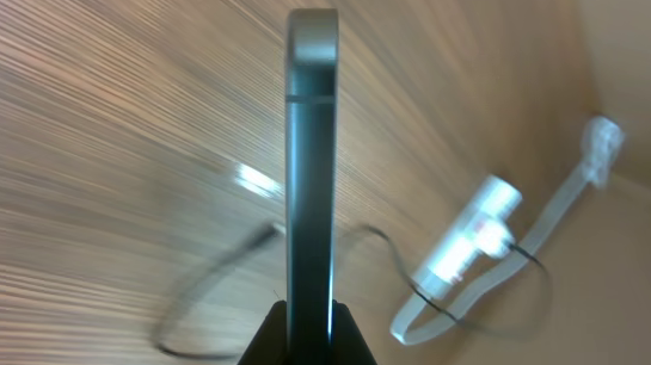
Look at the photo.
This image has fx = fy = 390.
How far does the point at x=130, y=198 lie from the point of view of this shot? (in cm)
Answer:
27.6 centimetres
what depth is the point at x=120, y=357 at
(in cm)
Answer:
33.6 centimetres
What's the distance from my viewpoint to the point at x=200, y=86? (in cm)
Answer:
26.9 centimetres
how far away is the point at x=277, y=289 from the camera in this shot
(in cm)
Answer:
41.6 centimetres
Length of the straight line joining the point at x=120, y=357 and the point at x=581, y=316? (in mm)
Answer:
835 millimetres
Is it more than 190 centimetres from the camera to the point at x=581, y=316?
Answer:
no
